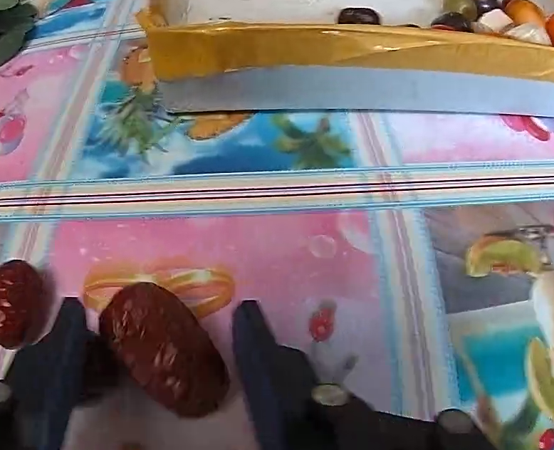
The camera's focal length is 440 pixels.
Question: Could you check which is nearer to the camera, the table at (306, 166) or the smaller dark fruit at (101, 364)?
Answer: The smaller dark fruit is nearer the lens.

Question: Could you check which is nearer to the camera, the red date at (164, 358) or the surface at (192, 119)?
Answer: The red date at (164, 358) is nearer the lens.

Question: Could you check which is nearer to the camera, the surface at (12, 304) or the surface at (301, 211)?
Answer: The surface at (12, 304) is nearer the lens.

